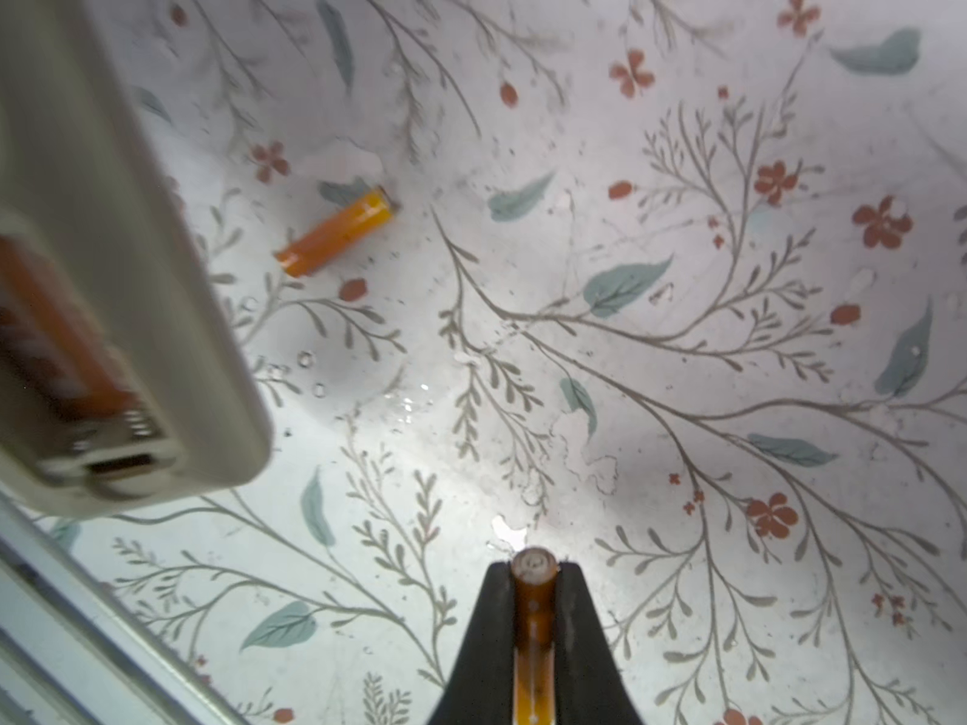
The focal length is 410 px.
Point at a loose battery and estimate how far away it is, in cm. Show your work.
Location: (337, 232)
Endpoints: (284, 270), (387, 199)
Span in pixels = sqrt((387 - 284)**2 + (270 - 199)**2) = 125 px
Physical span ~ 4.3 cm
Depth = focal length * physical span / span in pixels = 410 * 4.3 / 125 = 14.1 cm
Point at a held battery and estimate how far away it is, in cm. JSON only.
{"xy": [532, 624], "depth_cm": 8.5}
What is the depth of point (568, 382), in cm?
14.3
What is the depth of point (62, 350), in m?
0.081
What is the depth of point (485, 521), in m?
0.147
